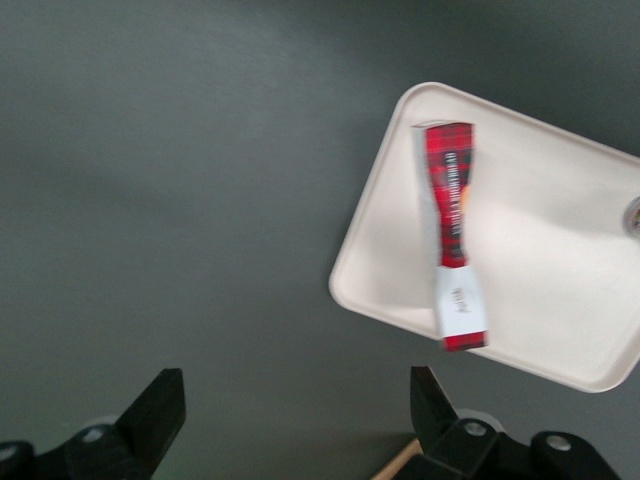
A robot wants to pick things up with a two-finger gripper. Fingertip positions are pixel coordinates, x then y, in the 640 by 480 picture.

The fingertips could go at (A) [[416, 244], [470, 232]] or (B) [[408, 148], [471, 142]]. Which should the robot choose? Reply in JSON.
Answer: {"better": "A", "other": "off_balance"}

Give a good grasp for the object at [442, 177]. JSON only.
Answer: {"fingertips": [[419, 242], [468, 235]]}

